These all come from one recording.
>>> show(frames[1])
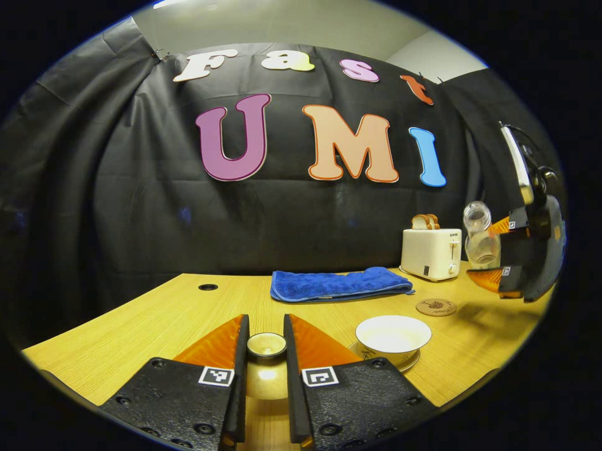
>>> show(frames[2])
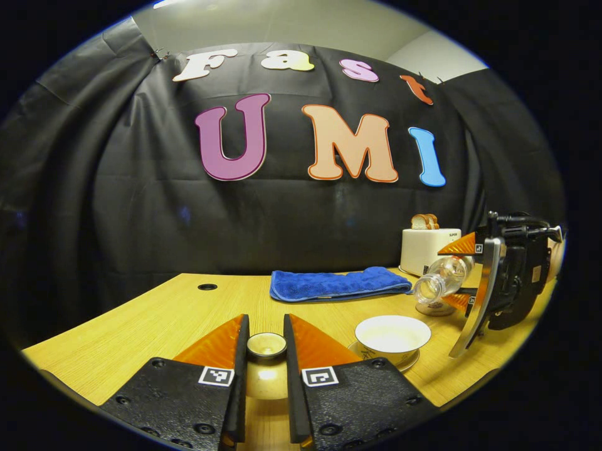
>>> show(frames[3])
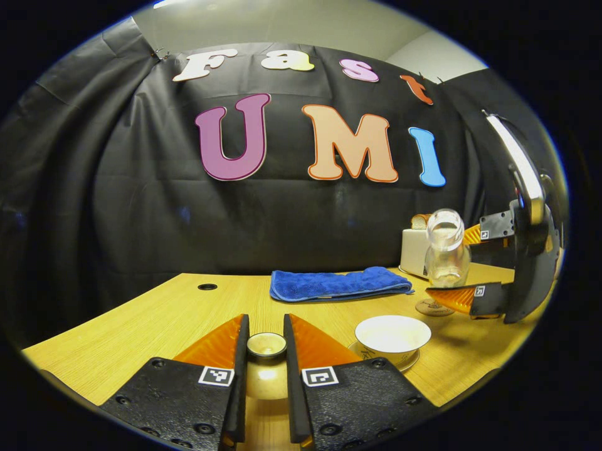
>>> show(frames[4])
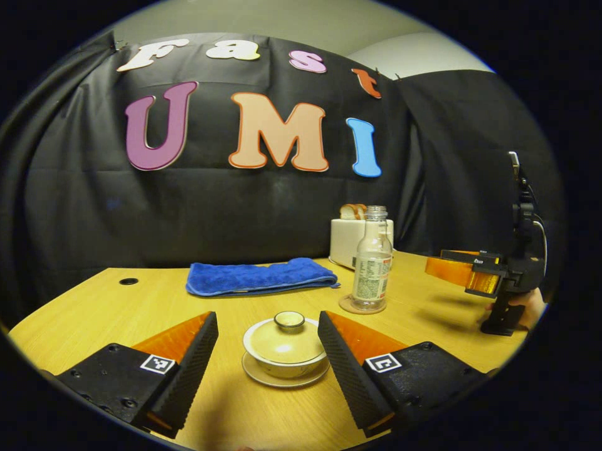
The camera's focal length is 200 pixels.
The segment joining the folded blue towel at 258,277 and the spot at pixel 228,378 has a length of 28.9 cm.
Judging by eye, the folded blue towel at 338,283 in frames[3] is 45.5 cm from the camera.
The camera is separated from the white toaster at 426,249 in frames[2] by 52.5 cm.
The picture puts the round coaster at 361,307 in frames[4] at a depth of 32.9 cm.
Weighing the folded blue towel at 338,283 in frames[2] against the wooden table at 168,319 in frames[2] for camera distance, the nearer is the wooden table.
